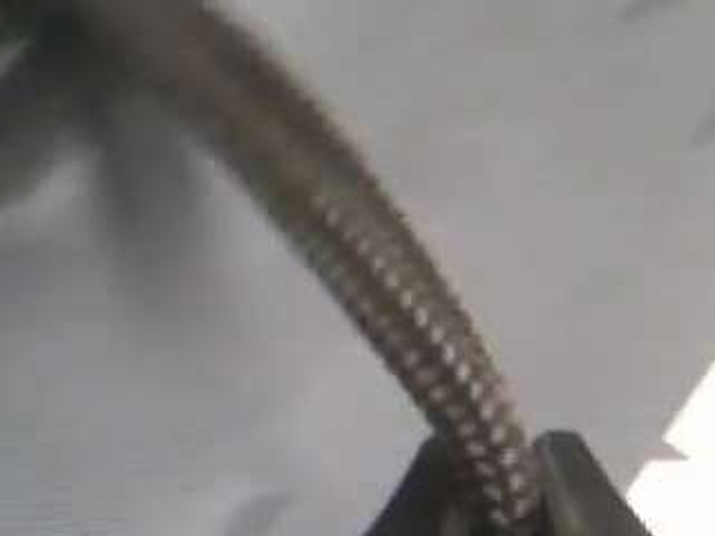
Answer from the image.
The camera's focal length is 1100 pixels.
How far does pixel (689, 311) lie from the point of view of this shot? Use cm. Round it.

about 27 centimetres

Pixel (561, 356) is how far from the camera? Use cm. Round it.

about 24 centimetres

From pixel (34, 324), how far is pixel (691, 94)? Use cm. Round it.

about 15 centimetres

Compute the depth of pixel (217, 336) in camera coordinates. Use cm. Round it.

about 19 centimetres

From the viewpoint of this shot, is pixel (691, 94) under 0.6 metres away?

yes

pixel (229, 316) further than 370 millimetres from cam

no

